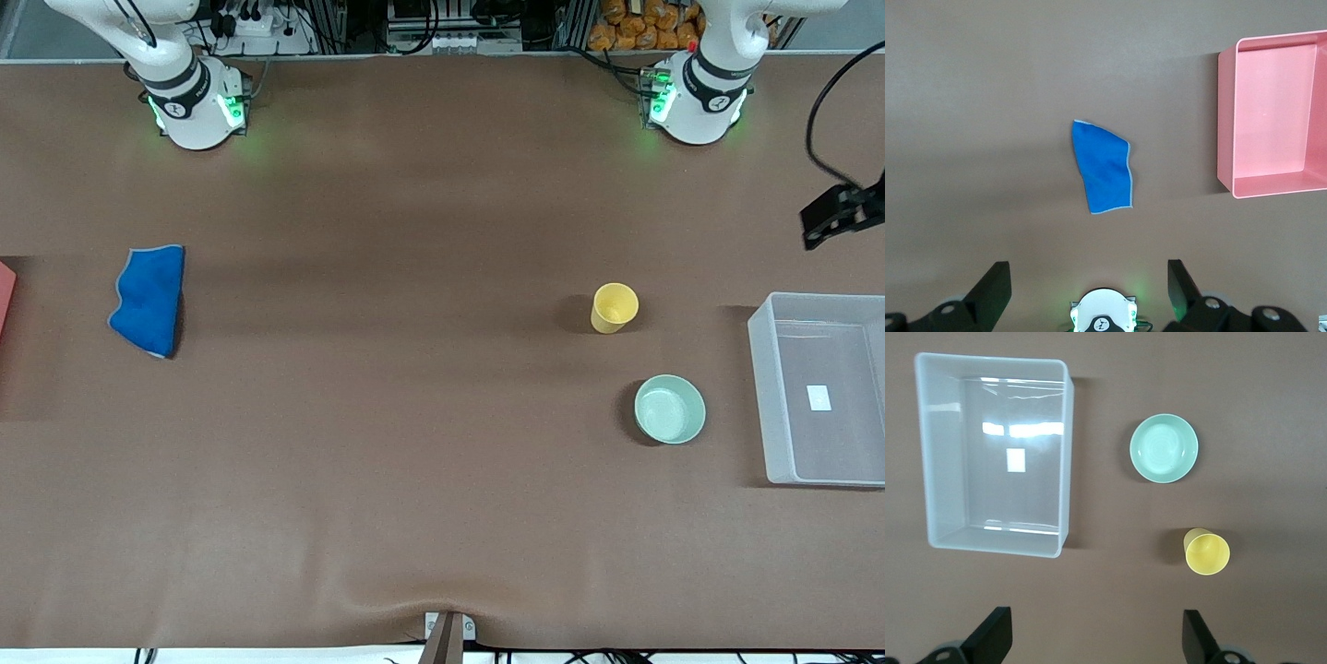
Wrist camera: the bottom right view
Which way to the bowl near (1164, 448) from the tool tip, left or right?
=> right
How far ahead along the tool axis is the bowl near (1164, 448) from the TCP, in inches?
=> 16.1
